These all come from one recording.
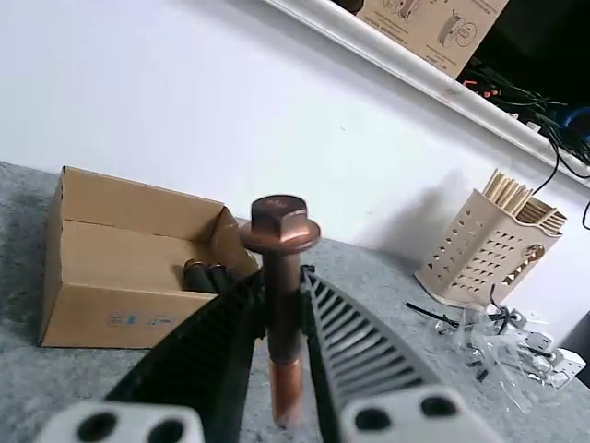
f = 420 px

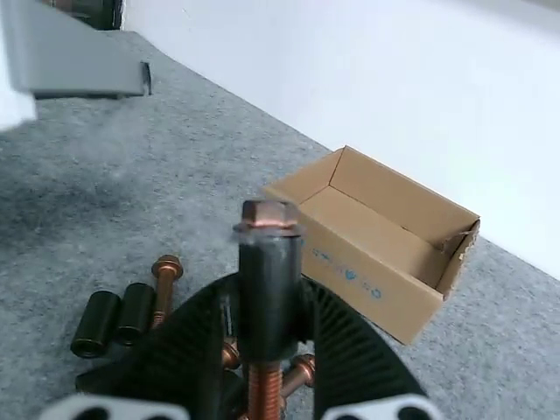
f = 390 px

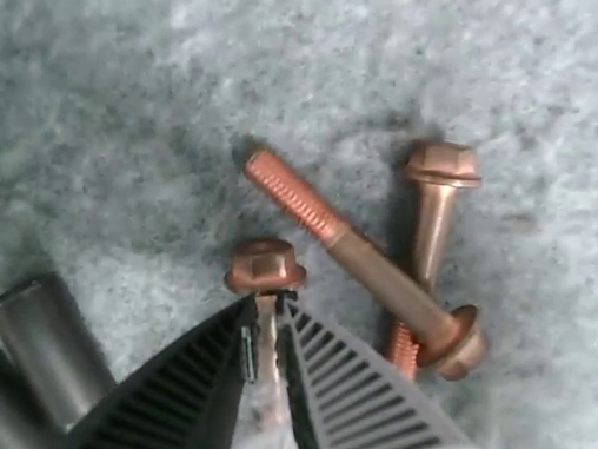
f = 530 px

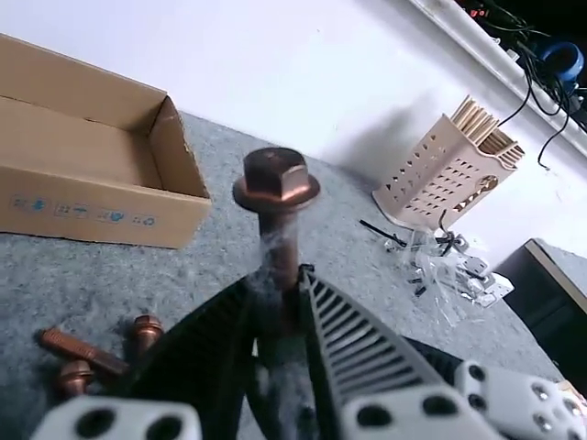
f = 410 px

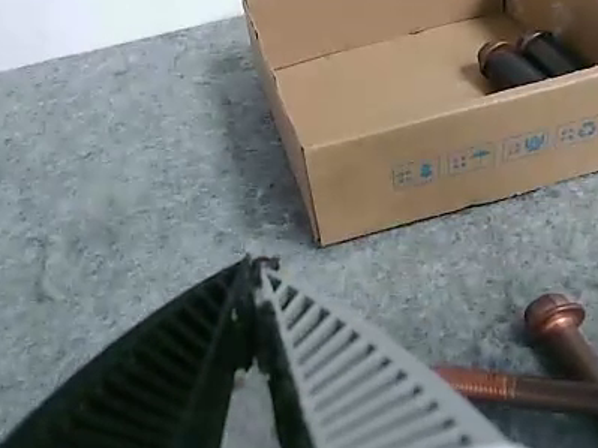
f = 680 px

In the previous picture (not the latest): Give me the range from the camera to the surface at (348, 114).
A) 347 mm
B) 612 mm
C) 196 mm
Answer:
B
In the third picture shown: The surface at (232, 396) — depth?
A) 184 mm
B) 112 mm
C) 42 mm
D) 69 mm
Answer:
B
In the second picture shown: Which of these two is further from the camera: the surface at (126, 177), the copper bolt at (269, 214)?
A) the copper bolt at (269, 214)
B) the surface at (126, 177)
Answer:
B
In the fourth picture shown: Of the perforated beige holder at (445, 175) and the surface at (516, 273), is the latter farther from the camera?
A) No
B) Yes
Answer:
B
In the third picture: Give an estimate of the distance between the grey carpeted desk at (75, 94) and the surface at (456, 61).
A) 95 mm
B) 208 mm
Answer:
A
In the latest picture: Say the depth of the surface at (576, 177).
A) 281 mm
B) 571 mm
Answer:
A
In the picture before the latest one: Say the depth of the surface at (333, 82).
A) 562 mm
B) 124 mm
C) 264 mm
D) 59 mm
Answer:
A
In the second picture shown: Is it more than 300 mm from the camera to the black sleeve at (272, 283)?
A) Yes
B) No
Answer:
B
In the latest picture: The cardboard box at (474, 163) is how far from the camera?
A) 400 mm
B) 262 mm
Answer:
B
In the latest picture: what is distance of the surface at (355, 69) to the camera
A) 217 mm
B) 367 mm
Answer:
B
